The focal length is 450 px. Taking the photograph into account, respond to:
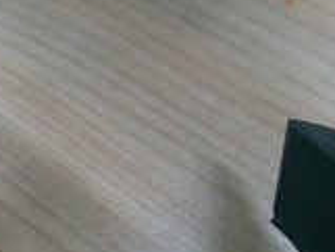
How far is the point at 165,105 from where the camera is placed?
127 millimetres

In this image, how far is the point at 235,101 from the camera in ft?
0.43

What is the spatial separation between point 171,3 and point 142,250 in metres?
0.08

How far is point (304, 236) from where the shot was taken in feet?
0.30

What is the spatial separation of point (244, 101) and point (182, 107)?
0.058ft

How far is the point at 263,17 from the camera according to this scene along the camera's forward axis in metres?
0.15

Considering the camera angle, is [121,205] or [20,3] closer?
[121,205]

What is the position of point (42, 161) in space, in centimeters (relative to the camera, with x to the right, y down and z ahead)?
(-3.2, 0.9, 11.4)

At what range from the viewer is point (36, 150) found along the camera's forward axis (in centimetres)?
11.5

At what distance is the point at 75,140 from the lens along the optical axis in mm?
118

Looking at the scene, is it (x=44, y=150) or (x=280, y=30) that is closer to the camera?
(x=44, y=150)

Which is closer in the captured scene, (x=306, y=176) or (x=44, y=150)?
(x=306, y=176)

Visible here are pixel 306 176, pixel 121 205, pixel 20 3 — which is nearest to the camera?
pixel 306 176

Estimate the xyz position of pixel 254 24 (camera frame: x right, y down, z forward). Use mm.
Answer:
(26, -31, 145)

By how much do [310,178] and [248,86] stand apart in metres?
0.05

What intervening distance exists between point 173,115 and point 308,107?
3.8 cm

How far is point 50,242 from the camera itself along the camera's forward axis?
0.348 ft

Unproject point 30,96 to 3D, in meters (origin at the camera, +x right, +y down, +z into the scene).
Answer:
(-0.038, -0.008, 0.121)

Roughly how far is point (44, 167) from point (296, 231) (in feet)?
0.20

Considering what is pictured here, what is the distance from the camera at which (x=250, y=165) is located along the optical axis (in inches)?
4.89

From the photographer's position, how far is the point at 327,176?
0.09 meters

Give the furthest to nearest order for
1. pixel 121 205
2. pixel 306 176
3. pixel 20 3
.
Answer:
pixel 20 3
pixel 121 205
pixel 306 176
